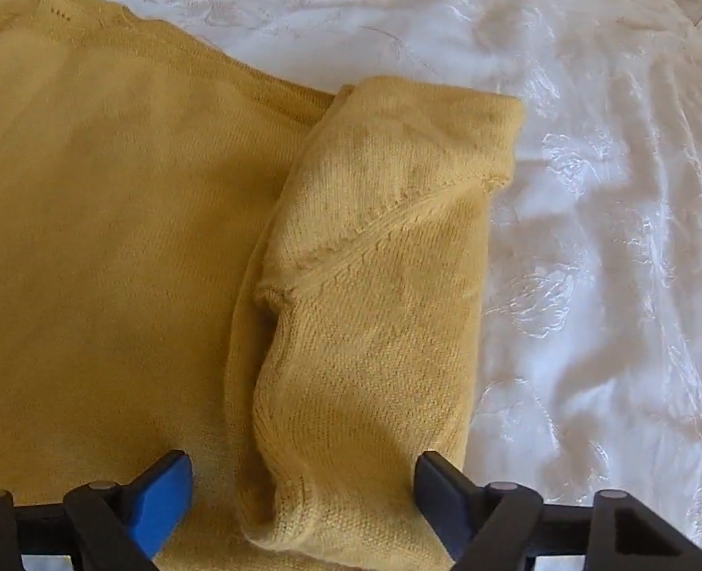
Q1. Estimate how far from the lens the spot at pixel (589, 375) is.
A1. About 9.2 in.

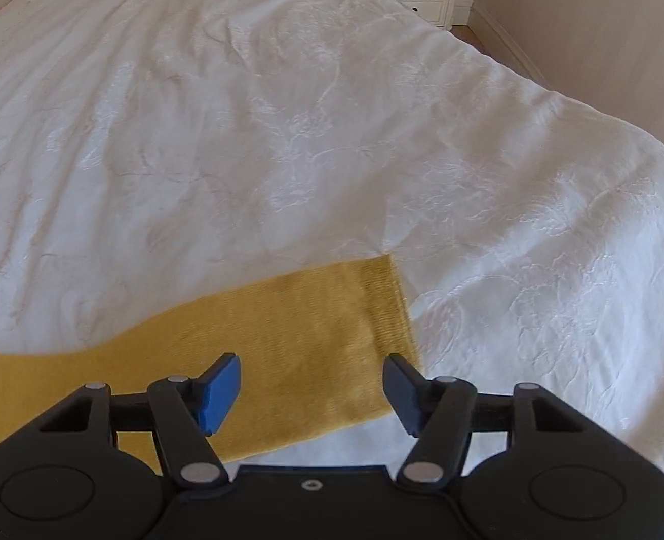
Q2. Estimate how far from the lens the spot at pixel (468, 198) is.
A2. About 10.7 in.

